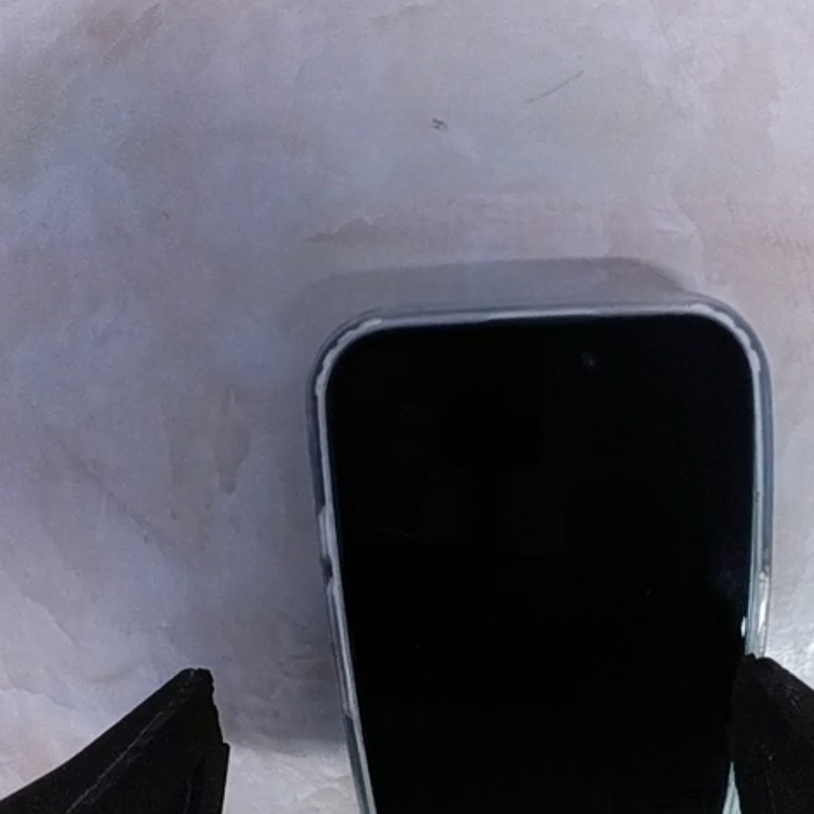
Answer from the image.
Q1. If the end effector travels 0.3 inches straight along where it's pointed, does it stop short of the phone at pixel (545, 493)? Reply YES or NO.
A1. YES.

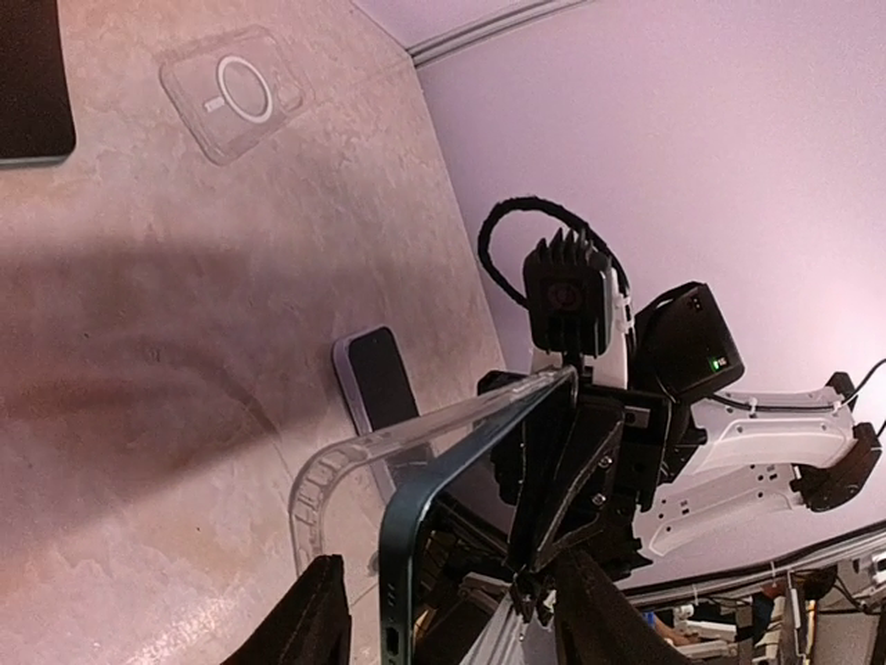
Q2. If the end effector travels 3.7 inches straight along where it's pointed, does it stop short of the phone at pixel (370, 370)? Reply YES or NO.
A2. YES.

